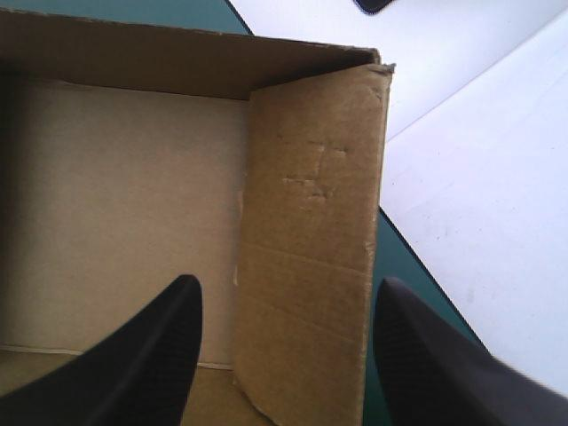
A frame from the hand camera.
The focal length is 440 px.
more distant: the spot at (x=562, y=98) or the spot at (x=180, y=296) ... spot at (x=562, y=98)
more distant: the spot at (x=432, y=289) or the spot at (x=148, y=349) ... spot at (x=432, y=289)
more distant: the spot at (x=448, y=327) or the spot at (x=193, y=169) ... spot at (x=193, y=169)
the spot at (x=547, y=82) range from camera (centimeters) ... 31.2
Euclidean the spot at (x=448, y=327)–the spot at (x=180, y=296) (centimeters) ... 5.9
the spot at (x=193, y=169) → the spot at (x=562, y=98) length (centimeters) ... 26.0
